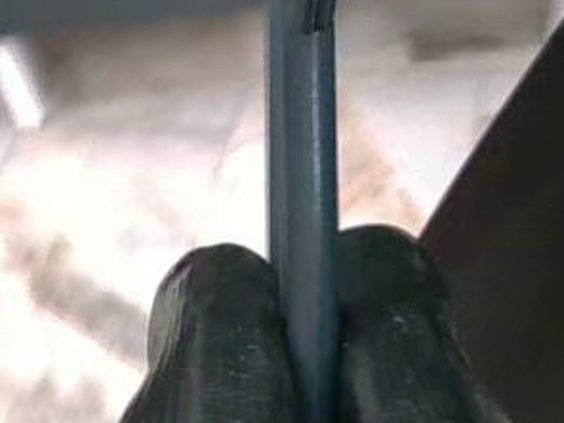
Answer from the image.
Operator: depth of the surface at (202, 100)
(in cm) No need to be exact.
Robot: 112 centimeters
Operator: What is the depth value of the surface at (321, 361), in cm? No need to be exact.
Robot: 7 centimeters
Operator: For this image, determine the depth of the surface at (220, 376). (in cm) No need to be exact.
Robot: 7 centimeters
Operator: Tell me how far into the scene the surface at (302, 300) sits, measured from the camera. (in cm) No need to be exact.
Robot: 7 centimeters
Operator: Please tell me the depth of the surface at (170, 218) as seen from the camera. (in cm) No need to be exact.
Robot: 100 centimeters
